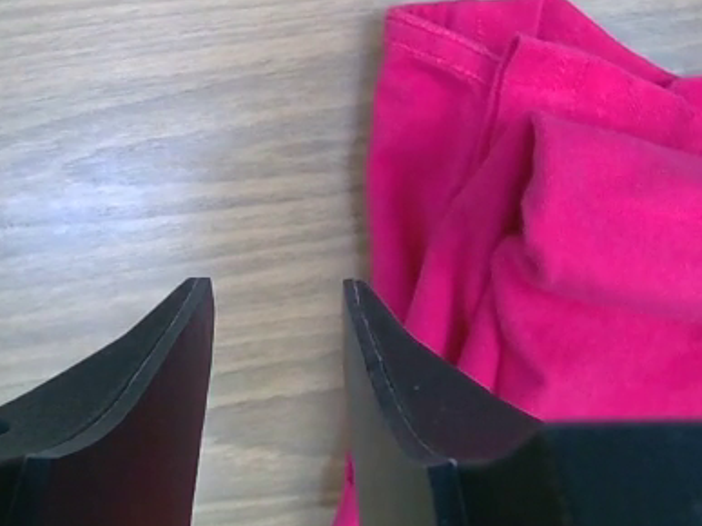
Estimate how far from the lens the surface at 383,68 is. (Unit: cm) Roughly is fine. Digits only. 22
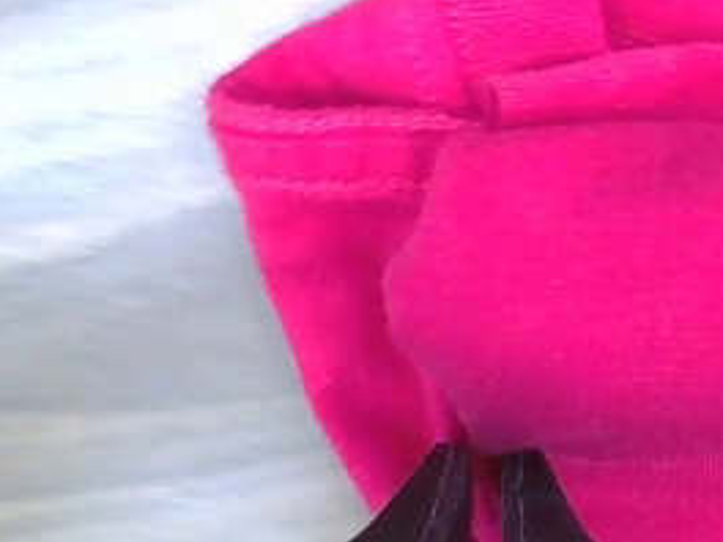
Estimate how far from the lens the surface at 376,47 is. (Unit: cm) Roughly is fine. Digits only. 15
